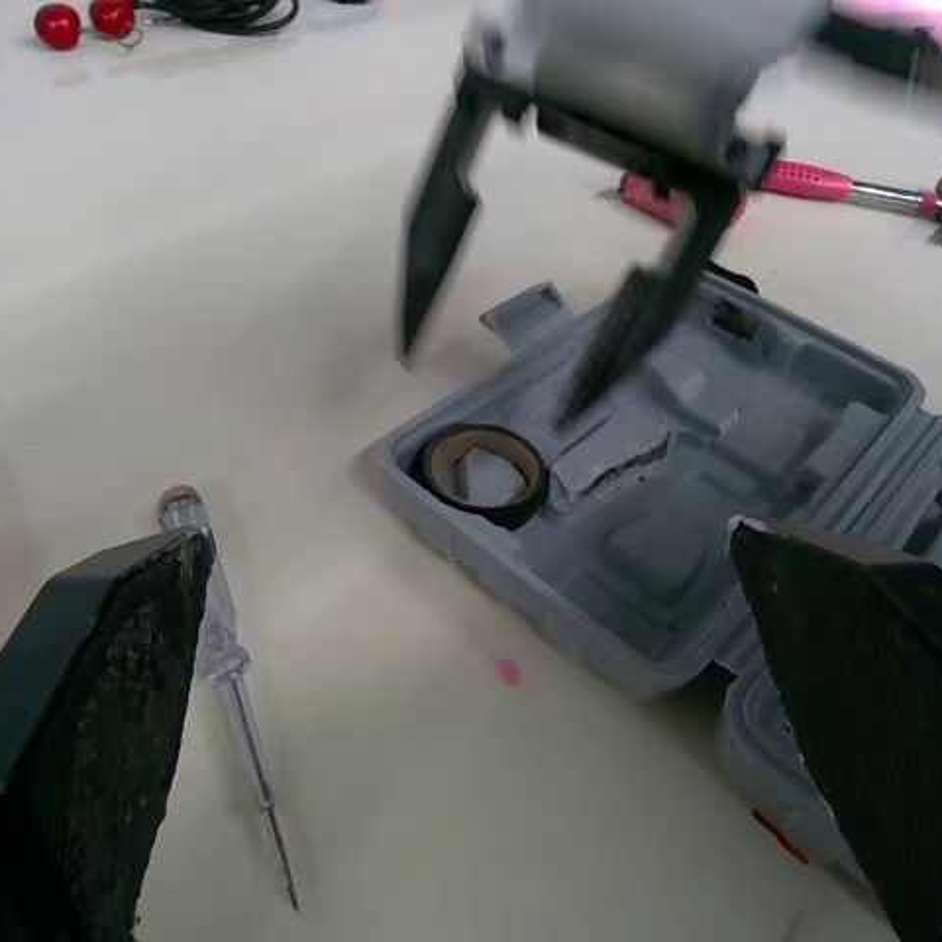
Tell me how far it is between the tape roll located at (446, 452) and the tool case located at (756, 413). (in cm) 12.5cm
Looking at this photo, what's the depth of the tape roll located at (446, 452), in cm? 25.3cm
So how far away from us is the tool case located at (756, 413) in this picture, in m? 0.291m
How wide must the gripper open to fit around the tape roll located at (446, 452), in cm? 4.2cm
